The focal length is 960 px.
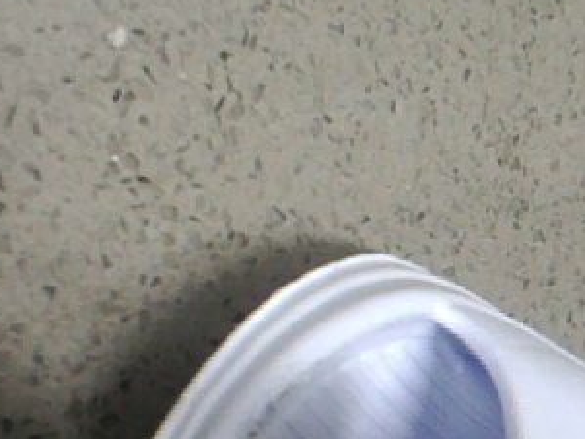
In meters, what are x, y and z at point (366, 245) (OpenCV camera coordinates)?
(0.014, 0.005, 0.181)

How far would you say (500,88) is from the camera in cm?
21.3

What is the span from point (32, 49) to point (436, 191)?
0.290 feet

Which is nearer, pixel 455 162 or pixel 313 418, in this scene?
pixel 313 418

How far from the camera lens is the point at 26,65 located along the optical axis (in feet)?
0.466

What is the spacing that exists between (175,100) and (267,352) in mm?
49

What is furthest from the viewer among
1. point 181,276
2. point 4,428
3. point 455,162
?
point 455,162

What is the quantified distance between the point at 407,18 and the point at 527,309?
0.225 ft

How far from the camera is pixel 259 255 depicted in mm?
165

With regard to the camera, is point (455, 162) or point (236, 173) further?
point (455, 162)

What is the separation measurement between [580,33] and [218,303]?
0.127 meters

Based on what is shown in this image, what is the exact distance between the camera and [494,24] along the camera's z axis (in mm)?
215

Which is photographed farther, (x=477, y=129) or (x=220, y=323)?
(x=477, y=129)

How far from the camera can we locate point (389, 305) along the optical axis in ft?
0.482

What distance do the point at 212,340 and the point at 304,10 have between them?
2.54 inches

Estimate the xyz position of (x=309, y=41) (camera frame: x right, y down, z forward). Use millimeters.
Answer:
(3, -33, 179)

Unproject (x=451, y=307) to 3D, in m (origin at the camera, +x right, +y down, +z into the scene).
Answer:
(0.025, 0.014, 0.152)

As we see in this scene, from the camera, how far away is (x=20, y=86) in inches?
5.54

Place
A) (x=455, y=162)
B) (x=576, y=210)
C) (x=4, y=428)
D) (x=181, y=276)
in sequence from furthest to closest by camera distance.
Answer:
(x=576, y=210), (x=455, y=162), (x=181, y=276), (x=4, y=428)

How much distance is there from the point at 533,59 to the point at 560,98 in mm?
12

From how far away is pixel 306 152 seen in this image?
0.573ft

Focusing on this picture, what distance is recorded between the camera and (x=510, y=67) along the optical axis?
21.6 centimetres

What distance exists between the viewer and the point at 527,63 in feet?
0.724
